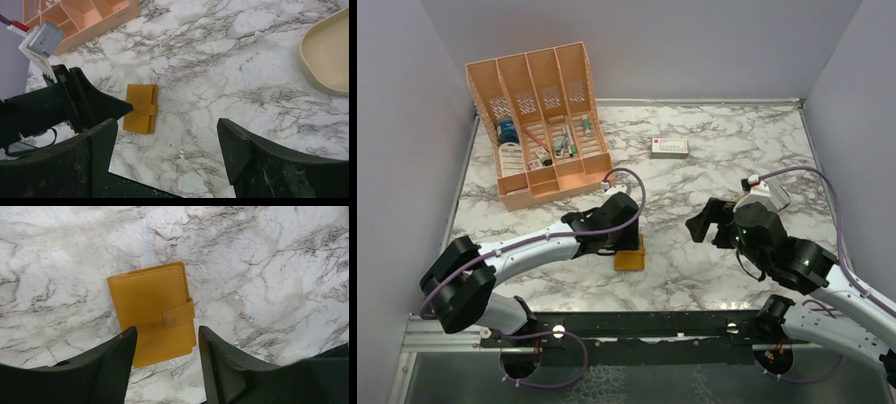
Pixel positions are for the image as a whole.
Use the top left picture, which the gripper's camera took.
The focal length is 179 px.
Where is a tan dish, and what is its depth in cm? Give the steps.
Position in the image: (325, 53)
Endpoints: (323, 19), (323, 92)
Size in the image = 92 - 19 = 73 px
True size ≈ 9.9 cm
Depth = focal length * true size / size in the image = 179 * 9.9 / 73 = 24.3 cm
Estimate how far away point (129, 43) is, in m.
0.43
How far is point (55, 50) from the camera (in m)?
0.52
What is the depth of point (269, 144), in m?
0.09
